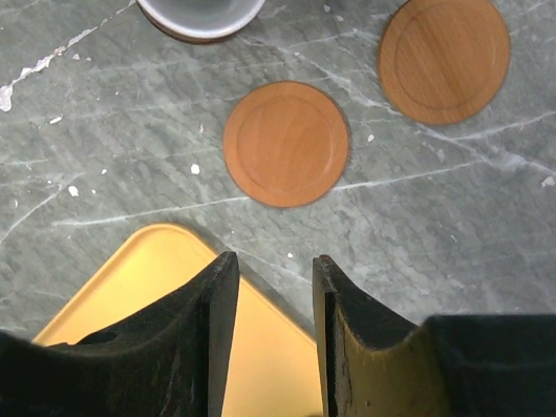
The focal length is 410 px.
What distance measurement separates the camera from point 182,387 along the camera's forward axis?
0.08 m

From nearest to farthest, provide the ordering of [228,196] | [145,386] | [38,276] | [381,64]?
[145,386], [381,64], [228,196], [38,276]

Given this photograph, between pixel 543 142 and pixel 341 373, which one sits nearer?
pixel 341 373

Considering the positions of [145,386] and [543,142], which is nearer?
[145,386]

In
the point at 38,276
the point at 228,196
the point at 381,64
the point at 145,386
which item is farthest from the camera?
the point at 38,276

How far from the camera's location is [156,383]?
2.65 inches

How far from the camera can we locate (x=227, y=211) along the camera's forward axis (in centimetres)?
31.6

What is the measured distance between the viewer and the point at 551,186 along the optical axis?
305 mm

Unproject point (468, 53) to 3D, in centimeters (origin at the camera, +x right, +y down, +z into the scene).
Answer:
(13.0, -10.6, 27.7)

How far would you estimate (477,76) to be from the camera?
11.05 inches

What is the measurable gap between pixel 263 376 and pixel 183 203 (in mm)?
162

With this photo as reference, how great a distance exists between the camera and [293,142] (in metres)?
0.30

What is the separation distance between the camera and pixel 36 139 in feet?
1.00

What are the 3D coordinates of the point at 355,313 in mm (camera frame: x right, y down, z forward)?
(17, 22, 88)

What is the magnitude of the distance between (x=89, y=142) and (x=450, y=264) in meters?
0.29

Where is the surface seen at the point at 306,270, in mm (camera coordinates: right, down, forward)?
(23, 49, 327)

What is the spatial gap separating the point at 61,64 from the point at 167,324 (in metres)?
0.28

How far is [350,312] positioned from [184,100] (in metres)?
0.24

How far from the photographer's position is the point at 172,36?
280mm

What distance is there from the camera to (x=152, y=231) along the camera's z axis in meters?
0.32

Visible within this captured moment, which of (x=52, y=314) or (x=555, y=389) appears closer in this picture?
(x=555, y=389)

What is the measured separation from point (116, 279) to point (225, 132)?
0.15 meters

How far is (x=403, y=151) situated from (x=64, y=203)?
0.26 meters
